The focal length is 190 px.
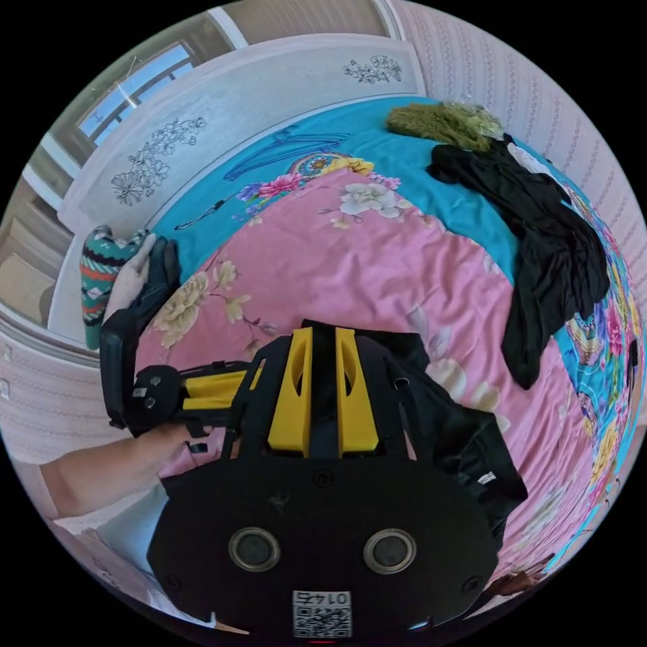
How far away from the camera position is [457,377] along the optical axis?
0.749 feet

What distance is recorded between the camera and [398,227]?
0.31 metres

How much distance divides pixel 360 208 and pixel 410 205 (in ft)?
0.36

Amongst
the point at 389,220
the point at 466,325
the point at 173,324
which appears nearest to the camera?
the point at 466,325

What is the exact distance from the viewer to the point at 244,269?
14.38 inches

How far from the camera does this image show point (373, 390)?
7.7 cm

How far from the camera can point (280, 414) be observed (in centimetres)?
6.8

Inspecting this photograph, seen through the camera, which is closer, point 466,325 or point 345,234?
point 466,325

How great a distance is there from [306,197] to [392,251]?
255mm

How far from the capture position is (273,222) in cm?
38.5

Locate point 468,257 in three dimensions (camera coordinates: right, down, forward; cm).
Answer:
(26.0, -13.0, 26.6)

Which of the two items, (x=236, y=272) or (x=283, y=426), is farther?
(x=236, y=272)

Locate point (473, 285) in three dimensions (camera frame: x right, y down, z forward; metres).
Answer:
(0.250, -0.074, 0.253)

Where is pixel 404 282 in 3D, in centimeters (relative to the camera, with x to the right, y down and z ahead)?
(12.6, -7.4, 27.8)

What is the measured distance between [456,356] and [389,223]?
0.864 feet

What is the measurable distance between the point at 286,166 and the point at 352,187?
0.30m

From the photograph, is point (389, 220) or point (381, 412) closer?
point (381, 412)

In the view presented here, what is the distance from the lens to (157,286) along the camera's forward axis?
1.255 feet

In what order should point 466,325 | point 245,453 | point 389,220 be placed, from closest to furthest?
1. point 245,453
2. point 466,325
3. point 389,220

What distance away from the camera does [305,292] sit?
12.26 inches

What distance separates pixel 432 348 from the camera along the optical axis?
0.25 m

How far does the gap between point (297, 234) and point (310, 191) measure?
0.15 meters

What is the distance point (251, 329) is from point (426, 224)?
0.39m
